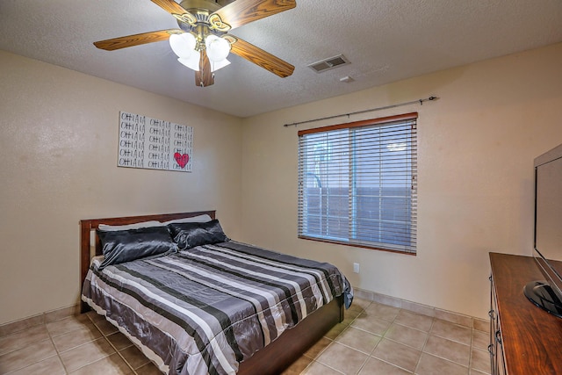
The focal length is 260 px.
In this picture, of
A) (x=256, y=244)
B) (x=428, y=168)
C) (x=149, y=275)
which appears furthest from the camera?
(x=256, y=244)

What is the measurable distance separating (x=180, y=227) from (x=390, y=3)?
9.86 ft

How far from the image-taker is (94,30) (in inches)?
77.8

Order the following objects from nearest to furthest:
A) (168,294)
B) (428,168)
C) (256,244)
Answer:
(168,294) < (428,168) < (256,244)

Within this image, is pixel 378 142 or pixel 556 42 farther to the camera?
pixel 378 142

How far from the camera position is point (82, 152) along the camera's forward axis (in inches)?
108

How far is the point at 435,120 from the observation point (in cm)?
267

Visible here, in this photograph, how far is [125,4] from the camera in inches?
66.7

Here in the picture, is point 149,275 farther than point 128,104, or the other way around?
point 128,104

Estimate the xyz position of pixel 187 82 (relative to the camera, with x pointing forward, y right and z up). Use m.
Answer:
(2.93, -1.05, 1.19)

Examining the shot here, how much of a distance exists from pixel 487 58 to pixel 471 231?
1593 millimetres

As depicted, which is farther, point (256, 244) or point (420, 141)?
point (256, 244)

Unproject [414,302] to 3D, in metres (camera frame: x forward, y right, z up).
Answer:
(2.77, 1.42, -1.22)

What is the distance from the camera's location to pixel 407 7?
1.71 m

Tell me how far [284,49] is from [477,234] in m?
2.44

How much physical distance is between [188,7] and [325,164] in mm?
2418

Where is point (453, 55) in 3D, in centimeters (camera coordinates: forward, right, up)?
(231, 153, 117)

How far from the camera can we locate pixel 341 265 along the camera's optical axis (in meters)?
3.29

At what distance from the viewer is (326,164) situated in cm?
348

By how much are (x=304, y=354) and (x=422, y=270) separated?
59.9 inches

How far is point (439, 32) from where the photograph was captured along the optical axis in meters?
1.98

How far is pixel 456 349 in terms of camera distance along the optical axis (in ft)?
6.95

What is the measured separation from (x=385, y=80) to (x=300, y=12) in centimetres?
148
